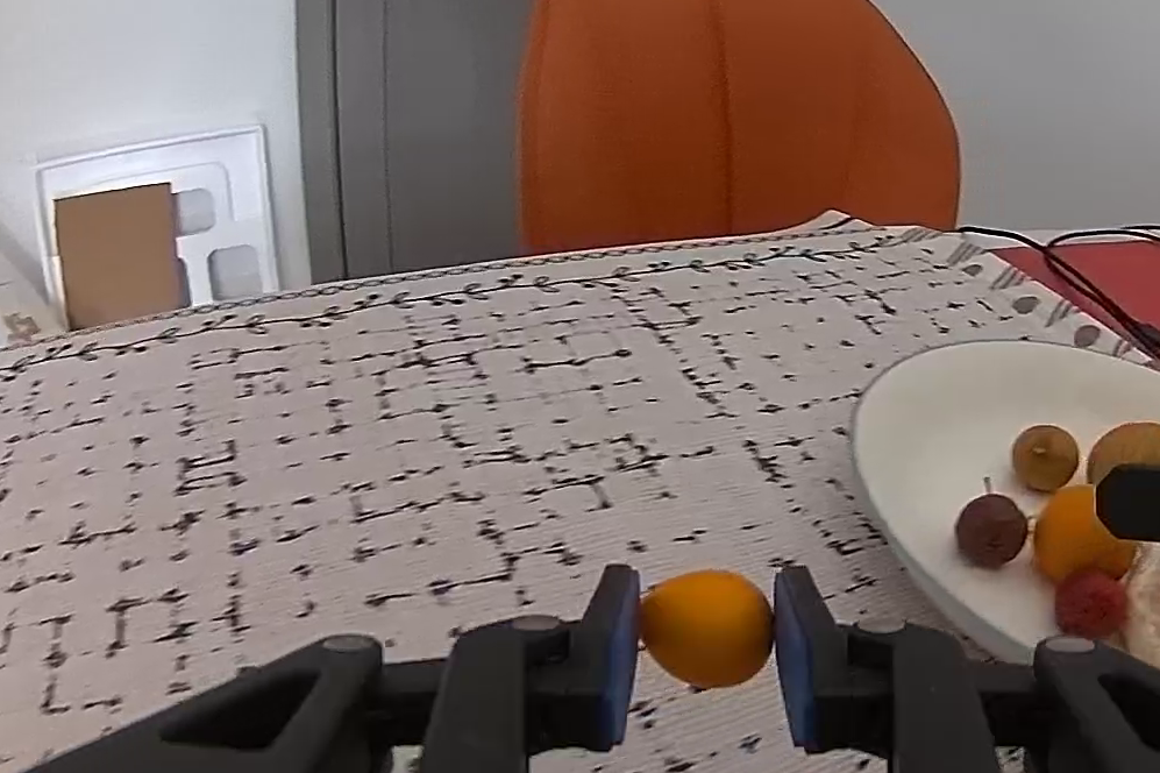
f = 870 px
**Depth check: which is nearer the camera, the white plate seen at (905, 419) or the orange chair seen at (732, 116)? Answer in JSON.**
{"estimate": "white plate"}

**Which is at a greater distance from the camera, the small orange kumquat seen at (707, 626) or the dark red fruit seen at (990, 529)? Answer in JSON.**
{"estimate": "dark red fruit"}

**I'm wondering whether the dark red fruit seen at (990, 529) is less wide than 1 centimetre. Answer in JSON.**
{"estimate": false}

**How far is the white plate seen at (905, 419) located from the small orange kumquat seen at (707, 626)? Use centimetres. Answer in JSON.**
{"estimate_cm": 20.2}

